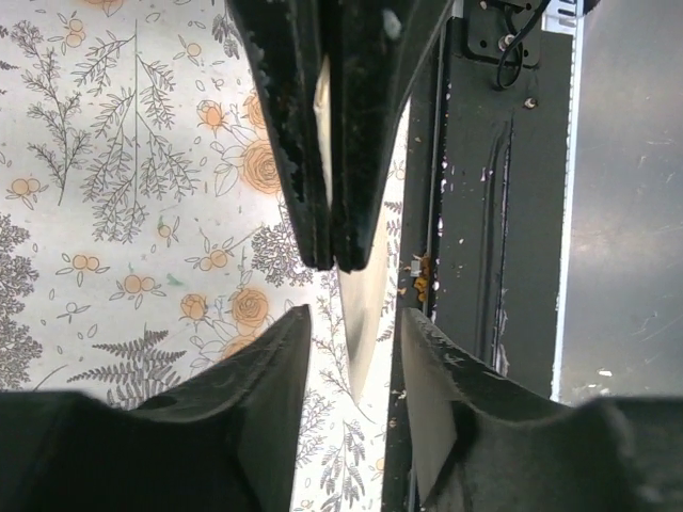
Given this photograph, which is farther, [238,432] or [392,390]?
[392,390]

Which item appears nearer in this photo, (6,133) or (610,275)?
(6,133)

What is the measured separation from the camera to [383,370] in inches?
14.47

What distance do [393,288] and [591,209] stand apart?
0.203 meters

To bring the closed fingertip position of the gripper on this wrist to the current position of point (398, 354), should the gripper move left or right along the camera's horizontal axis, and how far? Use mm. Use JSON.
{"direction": "right", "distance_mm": 43}

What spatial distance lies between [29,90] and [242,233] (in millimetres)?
167

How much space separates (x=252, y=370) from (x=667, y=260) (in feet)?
1.563

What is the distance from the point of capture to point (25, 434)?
0.033 m

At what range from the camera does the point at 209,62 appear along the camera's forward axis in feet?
1.105

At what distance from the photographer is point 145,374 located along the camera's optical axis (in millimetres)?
329

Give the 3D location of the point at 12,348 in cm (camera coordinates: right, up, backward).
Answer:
(-21.9, -6.2, -31.0)

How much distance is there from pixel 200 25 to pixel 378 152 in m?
0.323

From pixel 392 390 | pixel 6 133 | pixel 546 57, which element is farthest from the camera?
pixel 546 57

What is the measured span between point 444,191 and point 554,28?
181 millimetres

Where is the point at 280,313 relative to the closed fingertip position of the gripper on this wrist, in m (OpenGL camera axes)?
(-0.050, -0.023, -0.201)

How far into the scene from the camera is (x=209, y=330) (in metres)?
0.338

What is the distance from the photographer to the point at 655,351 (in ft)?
1.404

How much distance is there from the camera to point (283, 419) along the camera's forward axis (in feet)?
0.324

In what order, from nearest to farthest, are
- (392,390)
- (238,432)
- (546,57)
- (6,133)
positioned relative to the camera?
(238,432) < (6,133) < (392,390) < (546,57)

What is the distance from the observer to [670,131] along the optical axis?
16.92 inches

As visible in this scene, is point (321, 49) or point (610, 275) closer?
point (321, 49)

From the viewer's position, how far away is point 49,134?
31.4 centimetres

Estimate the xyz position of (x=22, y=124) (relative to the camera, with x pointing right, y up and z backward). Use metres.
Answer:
(-0.211, 0.087, -0.311)

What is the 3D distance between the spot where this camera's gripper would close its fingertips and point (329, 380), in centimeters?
22.4

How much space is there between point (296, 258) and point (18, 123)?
205 mm

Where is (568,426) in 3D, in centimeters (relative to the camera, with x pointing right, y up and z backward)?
(1.9, -1.4, -3.7)

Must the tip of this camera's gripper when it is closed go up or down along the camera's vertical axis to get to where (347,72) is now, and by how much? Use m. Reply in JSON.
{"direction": "up", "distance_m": 0.045}
